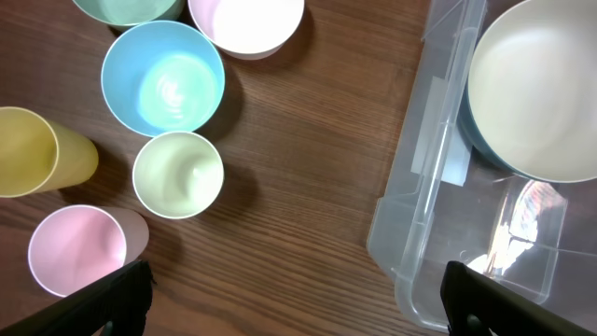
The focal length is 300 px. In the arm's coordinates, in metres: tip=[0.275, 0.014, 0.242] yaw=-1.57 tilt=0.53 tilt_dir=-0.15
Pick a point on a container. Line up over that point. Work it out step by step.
Container: pixel (465, 213)
Going straight down, the gripper lands at: (277, 213)
Gap right in the picture ≈ 0.229 m
Gap up in the picture ≈ 0.000 m
Picture right, in the arm's axes = (cos(yaw), sin(yaw)) = (cos(-1.57), sin(-1.57)) = (0.001, -1.000)
Picture up, in the arm's axes = (-sin(yaw), cos(yaw)) = (1.000, 0.001)
Move = gap right · picture right + gap up · picture up = 0.229 · (0.001, -1.000) + 0.000 · (1.000, 0.001) = (0.000, -0.229) m
Goal = tip + move = (0.275, 0.014) + (0.000, -0.229) = (0.275, -0.215) m
Distance to move = √(0.000² + (-0.229)²) = 0.229 m
Lined up to begin with (within 0.02 m)? 0.229 ≥ 0.02, so no
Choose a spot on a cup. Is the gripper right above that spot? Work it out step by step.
Cup: pixel (90, 238)
Going straight down, the gripper lands at: (277, 213)
Gap right in the picture ≈ -0.195 m
Gap up in the picture ≈ -0.026 m
Picture right, in the arm's axes = (cos(yaw), sin(yaw)) = (cos(-1.57), sin(-1.57)) = (0.001, -1.000)
Picture up, in the arm's axes = (-sin(yaw), cos(yaw)) = (1.000, 0.001)
Move = gap right · picture right + gap up · picture up = -0.195 · (0.001, -1.000) + (-0.026) · (1.000, 0.001) = (-0.026, 0.195) m
Goal = tip + move = (0.275, 0.014) + (-0.026, 0.195) = (0.249, 0.209) m
Distance to move = √((-0.026)² + 0.195²) = 0.197 m
Lined up (within 0.02 m)? 0.197 ≥ 0.02, so no
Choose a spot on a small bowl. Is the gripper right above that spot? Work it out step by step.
Small bowl: pixel (162, 69)
Going straight down, the gripper lands at: (277, 213)
Gap right in the picture ≈ -0.134 m
Gap up in the picture ≈ 0.162 m
Picture right, in the arm's axes = (cos(yaw), sin(yaw)) = (cos(-1.57), sin(-1.57)) = (0.001, -1.000)
Picture up, in the arm's axes = (-sin(yaw), cos(yaw)) = (1.000, 0.001)
Move = gap right · picture right + gap up · picture up = -0.134 · (0.001, -1.000) + 0.162 · (1.000, 0.001) = (0.162, 0.134) m
Goal = tip + move = (0.275, 0.014) + (0.162, 0.134) = (0.437, 0.148) m
Distance to move = √(0.162² + 0.134²) = 0.210 m
Lined up (within 0.02 m)? 0.210 ≥ 0.02, so no
